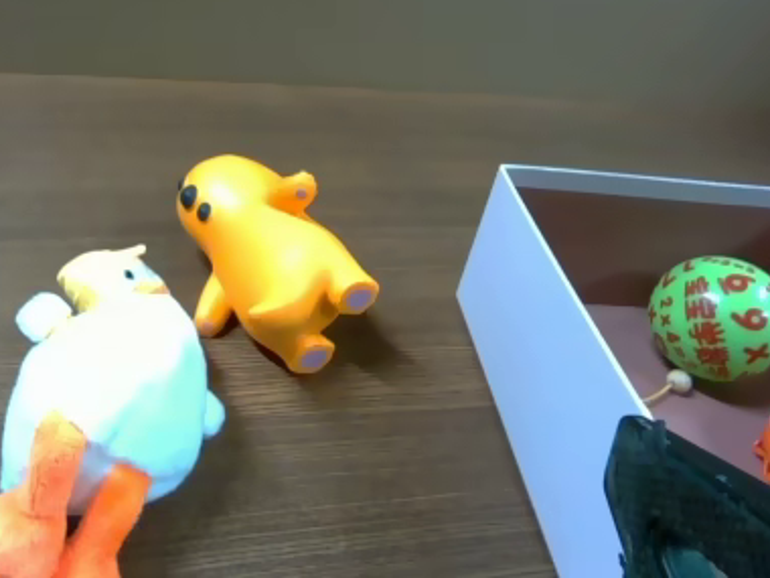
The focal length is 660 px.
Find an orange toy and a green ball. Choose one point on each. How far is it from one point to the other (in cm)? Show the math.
Orange toy: pixel (286, 280), depth ≈ 30.6 cm
Green ball: pixel (720, 303), depth ≈ 32.4 cm
Offset across the image ≈ 21.6 cm
Depth offset = 32.4 - 30.6 = 1.8 cm
Distance = sqrt(offset across the image^2 + depth offset^2) = sqrt(21.6^2 + 1.8^2) = 21.7 cm
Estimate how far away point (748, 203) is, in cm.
35.9
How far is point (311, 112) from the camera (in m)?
0.583
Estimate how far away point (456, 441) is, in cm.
30.7
